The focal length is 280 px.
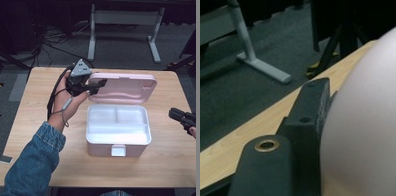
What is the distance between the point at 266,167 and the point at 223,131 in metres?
1.47

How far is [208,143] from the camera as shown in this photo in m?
1.45

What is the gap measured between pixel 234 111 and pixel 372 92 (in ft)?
5.16

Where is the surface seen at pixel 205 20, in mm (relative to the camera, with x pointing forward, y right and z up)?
(1674, -490, 421)

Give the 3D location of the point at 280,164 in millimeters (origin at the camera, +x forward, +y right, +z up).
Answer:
(70, -4, -17)

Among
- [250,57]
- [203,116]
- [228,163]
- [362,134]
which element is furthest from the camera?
[250,57]

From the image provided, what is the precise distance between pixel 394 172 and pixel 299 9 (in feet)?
8.84

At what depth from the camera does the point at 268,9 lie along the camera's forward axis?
2457 millimetres

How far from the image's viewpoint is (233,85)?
5.898ft

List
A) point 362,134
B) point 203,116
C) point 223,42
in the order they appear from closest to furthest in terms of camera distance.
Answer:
1. point 362,134
2. point 203,116
3. point 223,42

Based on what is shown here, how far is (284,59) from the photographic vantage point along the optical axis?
1.95 metres

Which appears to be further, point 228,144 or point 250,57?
point 250,57

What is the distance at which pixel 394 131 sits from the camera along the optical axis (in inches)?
2.30

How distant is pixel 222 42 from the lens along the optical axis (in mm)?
2284

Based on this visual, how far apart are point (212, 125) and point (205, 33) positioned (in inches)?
20.97

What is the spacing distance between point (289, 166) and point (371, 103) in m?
0.03

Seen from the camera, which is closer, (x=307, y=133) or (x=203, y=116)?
(x=307, y=133)

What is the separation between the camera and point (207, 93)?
1.78m

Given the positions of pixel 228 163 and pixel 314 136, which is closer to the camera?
pixel 314 136

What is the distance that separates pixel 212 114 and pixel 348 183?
1.62 meters

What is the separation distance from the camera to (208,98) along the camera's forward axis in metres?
1.74

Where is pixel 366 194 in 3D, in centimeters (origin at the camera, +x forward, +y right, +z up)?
(6.6, 1.7, -2.4)

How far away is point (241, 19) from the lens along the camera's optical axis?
5.751 feet
